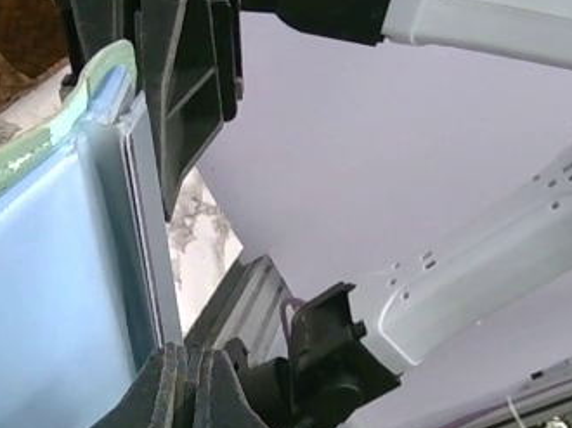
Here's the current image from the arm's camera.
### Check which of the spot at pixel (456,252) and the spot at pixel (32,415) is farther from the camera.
the spot at pixel (456,252)

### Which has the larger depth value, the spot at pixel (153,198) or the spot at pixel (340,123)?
the spot at pixel (340,123)

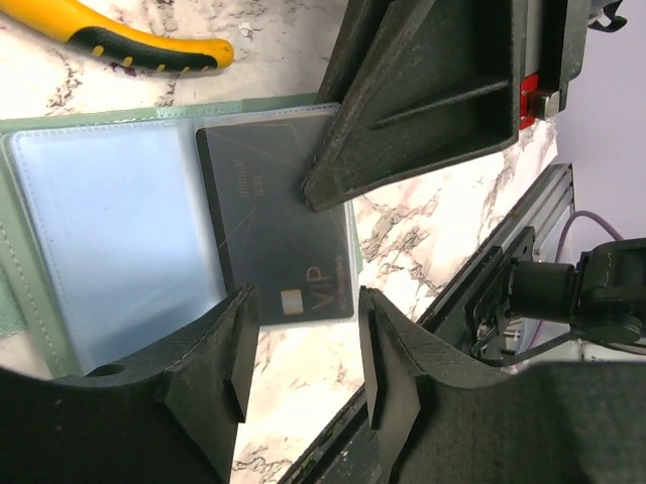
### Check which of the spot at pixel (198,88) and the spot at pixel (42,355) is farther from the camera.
the spot at pixel (198,88)

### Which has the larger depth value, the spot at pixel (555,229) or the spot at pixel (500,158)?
the spot at pixel (555,229)

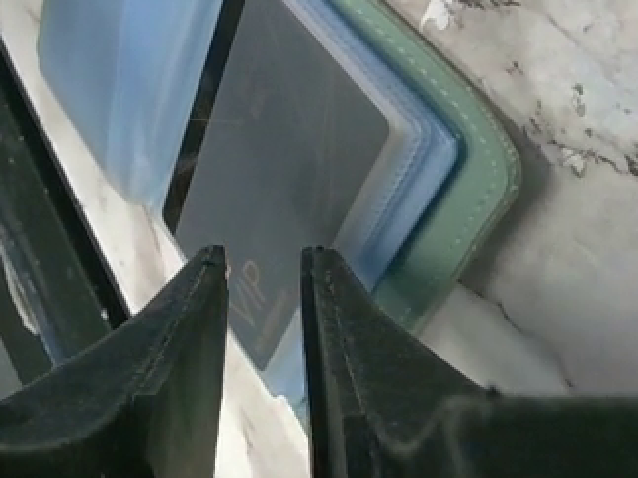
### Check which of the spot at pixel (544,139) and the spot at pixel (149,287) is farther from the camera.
the spot at pixel (149,287)

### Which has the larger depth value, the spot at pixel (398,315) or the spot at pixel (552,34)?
the spot at pixel (398,315)

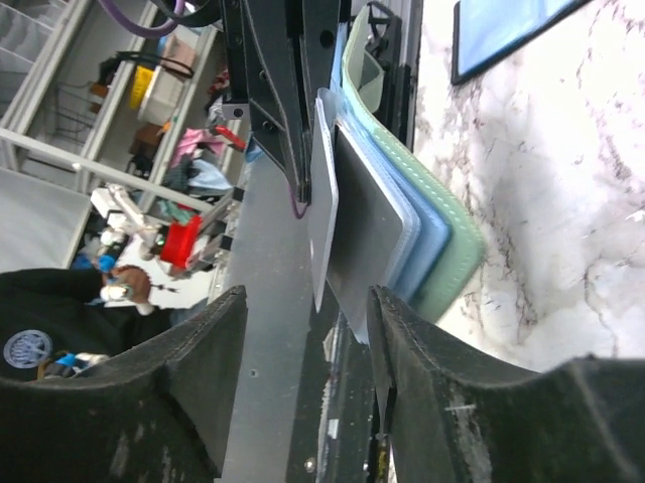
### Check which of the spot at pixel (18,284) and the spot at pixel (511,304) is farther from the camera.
the spot at pixel (18,284)

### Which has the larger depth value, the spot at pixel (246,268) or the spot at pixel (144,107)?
the spot at pixel (144,107)

